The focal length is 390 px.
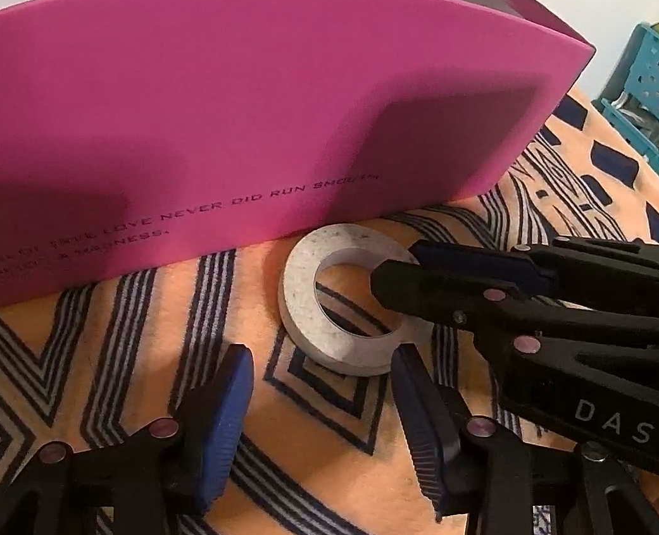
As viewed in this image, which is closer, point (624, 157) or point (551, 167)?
point (551, 167)

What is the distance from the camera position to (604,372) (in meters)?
0.07

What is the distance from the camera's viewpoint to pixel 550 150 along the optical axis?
26.2 centimetres

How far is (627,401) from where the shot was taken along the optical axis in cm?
6.4

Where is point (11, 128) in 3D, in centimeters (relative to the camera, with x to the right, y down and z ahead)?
(-7.3, -3.1, 6.2)

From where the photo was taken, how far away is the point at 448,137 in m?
0.14

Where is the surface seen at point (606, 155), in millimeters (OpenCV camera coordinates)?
(263, -103, 289)

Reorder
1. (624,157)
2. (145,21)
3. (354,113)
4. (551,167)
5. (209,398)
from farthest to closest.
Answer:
(624,157) → (551,167) → (354,113) → (209,398) → (145,21)

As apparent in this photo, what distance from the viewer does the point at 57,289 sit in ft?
0.39

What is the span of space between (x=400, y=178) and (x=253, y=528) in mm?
139

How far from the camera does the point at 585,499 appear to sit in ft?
0.17

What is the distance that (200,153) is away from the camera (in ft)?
0.33

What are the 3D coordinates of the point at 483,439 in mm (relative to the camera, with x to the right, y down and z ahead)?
(33, 37, 73)

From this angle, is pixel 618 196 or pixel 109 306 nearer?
pixel 109 306

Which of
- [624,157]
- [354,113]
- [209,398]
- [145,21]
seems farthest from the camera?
[624,157]

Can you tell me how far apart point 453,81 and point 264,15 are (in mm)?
70

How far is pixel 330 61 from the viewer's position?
90mm

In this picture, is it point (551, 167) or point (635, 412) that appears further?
point (551, 167)

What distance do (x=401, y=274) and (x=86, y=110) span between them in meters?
0.11

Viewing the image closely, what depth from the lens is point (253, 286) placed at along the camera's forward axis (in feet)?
0.47

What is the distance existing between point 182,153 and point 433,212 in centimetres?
12.6

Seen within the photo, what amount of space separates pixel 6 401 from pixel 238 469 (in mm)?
85

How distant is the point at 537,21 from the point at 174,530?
0.23 metres
